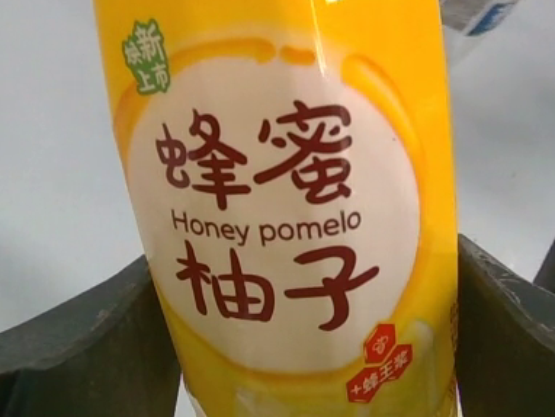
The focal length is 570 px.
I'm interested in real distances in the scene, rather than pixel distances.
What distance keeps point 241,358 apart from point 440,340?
0.038m

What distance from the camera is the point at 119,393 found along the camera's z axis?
0.095 m

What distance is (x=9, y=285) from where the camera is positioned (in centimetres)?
41.2

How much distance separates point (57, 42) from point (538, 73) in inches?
15.50

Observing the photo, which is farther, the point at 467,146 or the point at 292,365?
the point at 467,146

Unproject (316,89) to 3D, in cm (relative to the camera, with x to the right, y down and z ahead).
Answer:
(0.5, -1.6, 7.4)

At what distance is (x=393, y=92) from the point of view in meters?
0.079

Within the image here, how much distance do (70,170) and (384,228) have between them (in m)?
0.379

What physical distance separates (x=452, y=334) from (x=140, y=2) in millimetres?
83

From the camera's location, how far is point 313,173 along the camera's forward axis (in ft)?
0.259

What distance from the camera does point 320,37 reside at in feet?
0.235

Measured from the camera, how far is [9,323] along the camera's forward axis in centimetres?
40.9

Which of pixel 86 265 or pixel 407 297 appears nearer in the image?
pixel 407 297

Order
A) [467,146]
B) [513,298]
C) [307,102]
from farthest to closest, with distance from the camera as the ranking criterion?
[467,146]
[513,298]
[307,102]

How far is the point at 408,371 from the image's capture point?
0.332 ft

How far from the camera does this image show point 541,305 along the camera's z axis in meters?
0.092

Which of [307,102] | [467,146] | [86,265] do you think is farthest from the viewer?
[467,146]

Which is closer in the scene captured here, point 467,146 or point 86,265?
point 86,265

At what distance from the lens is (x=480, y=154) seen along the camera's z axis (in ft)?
1.487

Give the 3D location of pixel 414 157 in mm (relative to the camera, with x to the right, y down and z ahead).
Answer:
(21, -8, 85)

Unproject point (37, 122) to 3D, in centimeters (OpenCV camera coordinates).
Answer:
(-17.5, -6.3, 42.8)
